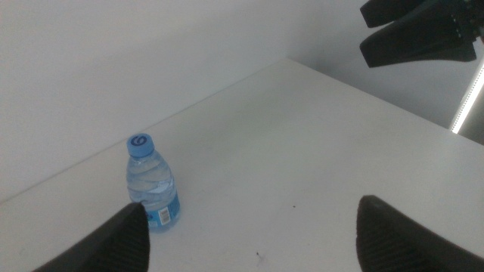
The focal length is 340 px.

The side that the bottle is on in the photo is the left.
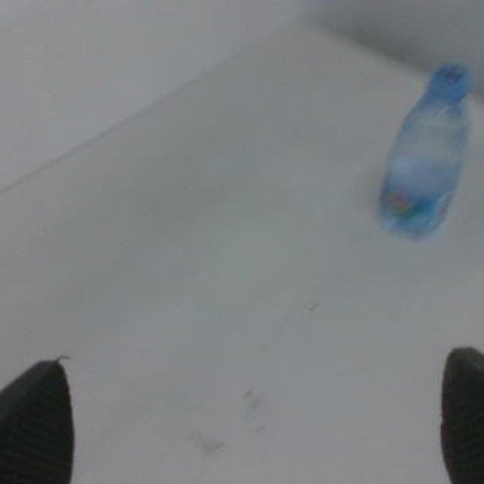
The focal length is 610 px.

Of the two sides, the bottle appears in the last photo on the right.
